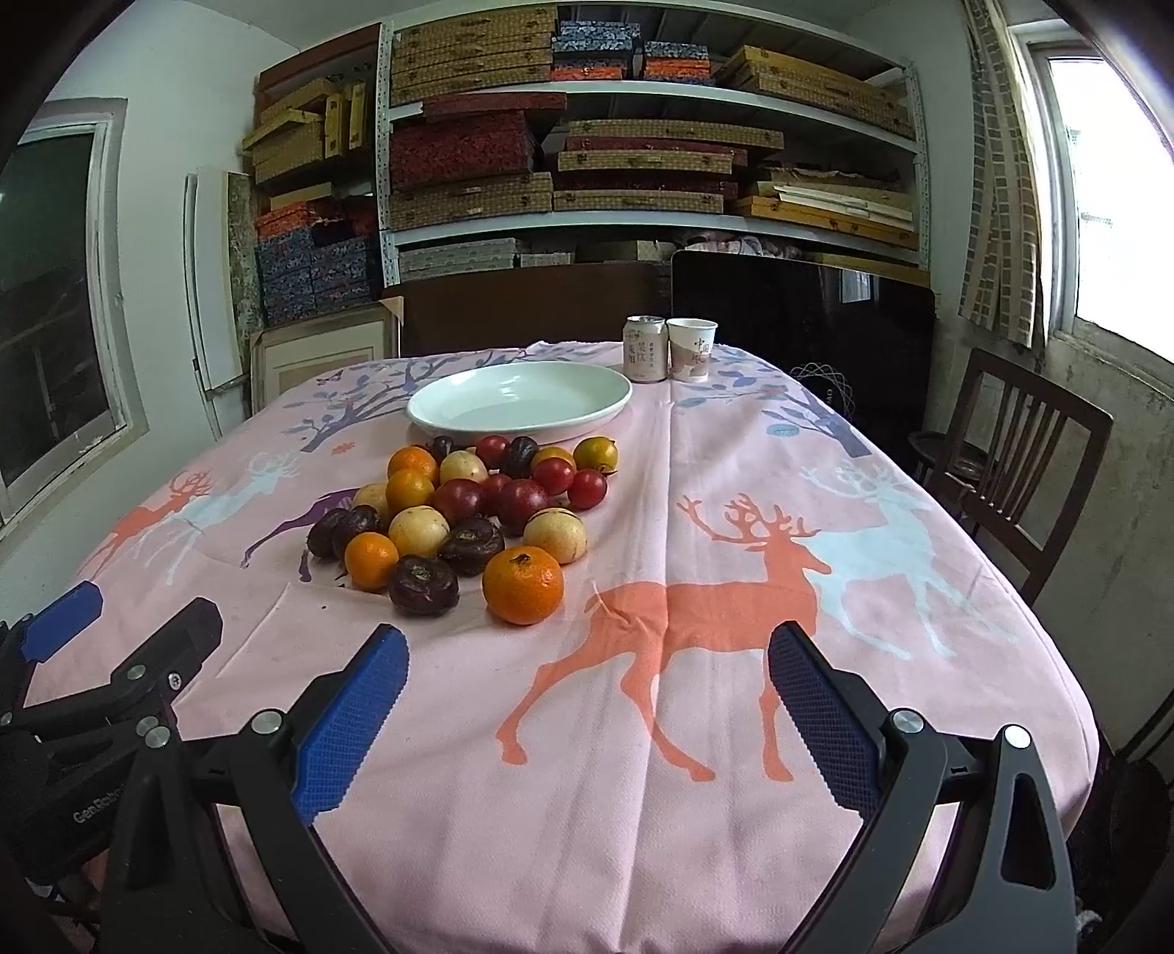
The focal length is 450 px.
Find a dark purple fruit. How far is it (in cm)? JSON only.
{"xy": [424, 585], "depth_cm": 24.6}
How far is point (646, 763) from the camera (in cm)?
16.1
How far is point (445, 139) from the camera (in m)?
0.973
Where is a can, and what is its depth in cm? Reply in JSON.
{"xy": [644, 349], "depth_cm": 60.5}
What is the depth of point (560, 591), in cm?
24.1
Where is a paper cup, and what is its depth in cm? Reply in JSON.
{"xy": [692, 349], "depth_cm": 59.4}
